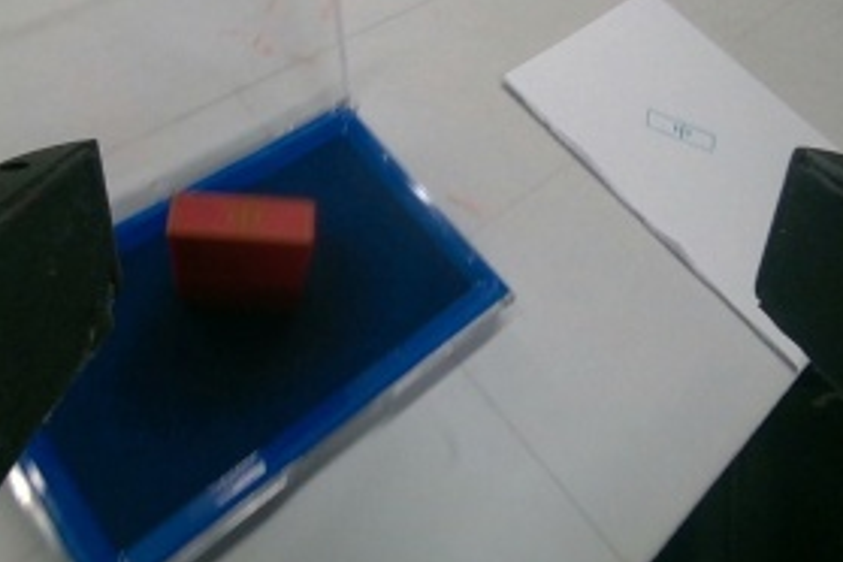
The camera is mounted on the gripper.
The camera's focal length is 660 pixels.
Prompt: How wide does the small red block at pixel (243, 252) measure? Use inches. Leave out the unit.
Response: 1.3

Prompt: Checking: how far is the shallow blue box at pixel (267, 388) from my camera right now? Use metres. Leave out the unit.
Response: 0.172

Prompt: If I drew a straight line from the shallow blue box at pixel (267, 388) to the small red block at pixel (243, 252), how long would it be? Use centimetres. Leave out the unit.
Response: 4.0

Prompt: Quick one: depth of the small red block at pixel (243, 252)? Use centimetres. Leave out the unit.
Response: 15.6

